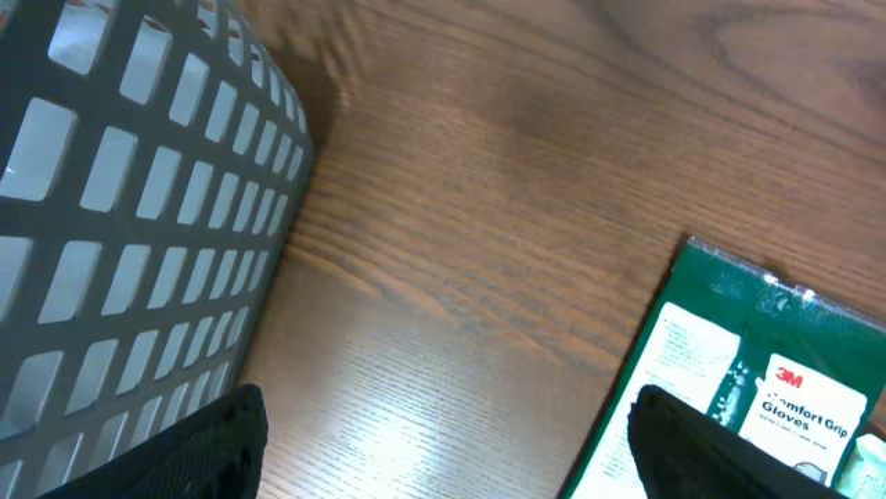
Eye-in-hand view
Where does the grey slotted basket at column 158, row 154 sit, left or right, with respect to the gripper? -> left
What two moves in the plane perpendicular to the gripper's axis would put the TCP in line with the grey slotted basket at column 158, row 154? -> left: 10.0 cm; up: 3.4 cm
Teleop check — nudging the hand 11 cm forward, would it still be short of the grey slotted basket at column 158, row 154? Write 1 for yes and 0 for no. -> 0
